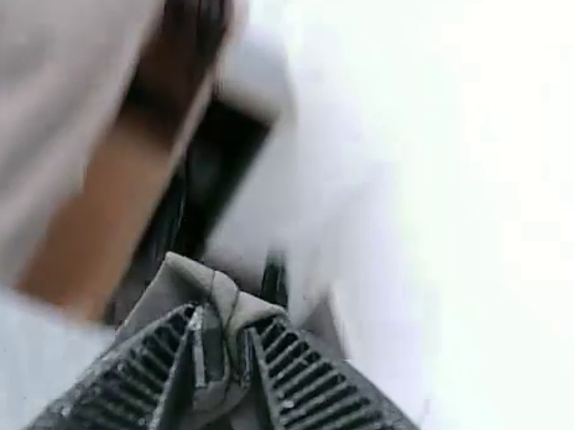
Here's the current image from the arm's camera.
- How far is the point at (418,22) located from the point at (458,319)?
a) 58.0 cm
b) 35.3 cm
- a) 58.0 cm
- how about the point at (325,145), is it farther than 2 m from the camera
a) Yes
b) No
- b) No
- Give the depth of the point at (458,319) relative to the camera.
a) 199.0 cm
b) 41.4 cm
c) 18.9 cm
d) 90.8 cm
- d) 90.8 cm
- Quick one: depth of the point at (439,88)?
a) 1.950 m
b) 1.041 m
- b) 1.041 m
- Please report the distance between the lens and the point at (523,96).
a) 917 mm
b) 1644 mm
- a) 917 mm
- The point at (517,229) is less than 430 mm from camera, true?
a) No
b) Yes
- a) No
